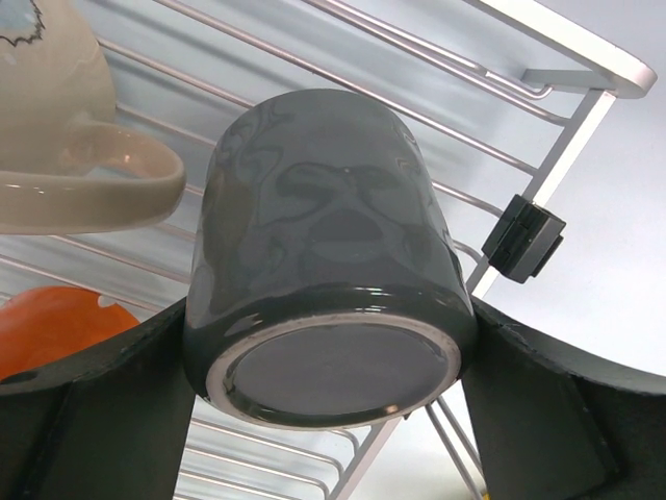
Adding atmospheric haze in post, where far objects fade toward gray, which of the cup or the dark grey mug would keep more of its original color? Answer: the dark grey mug
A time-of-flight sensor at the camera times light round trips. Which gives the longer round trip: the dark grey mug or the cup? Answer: the cup
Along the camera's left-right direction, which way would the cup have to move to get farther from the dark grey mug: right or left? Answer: left
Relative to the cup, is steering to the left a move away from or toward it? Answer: toward
